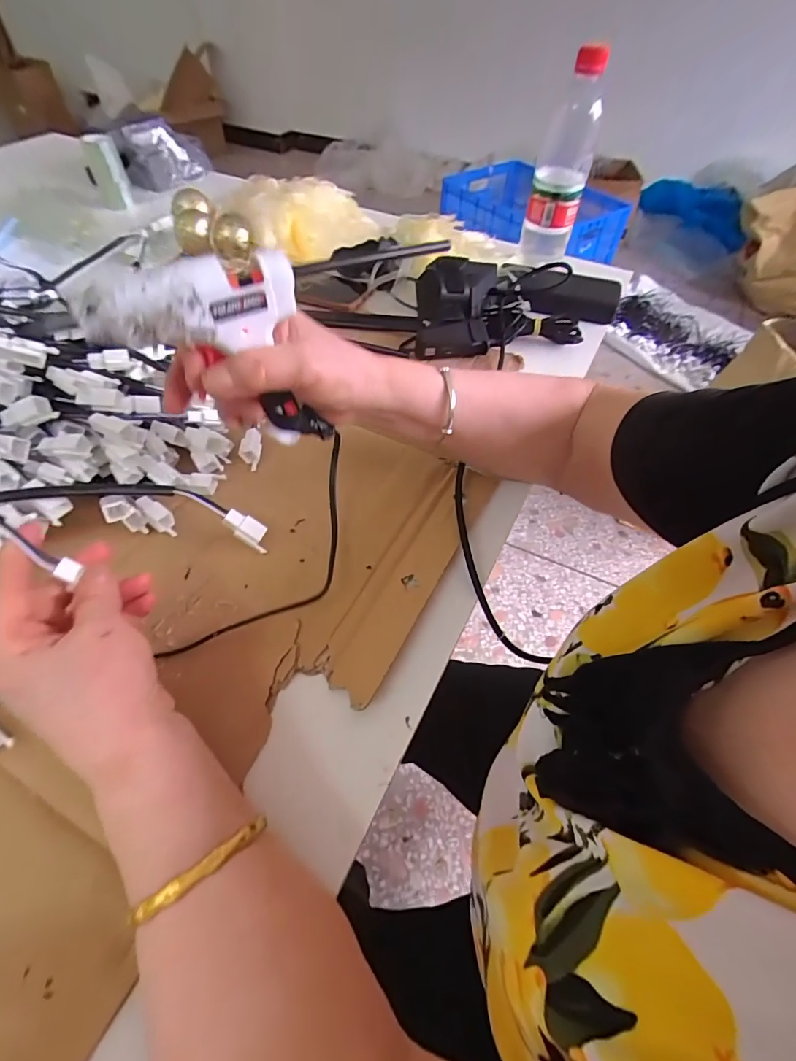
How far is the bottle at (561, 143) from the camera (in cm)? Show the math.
Edges: (597, 43), (536, 264)
True size ≈ 28.2 cm
Size in the image = √((597 - 536)² + (264 - 43)²) = 229 px
Focal length ≈ 450 px
Distance from the camera = focal length × true size / size in the image = 450 × 28.2 / 229 = 55.4 cm
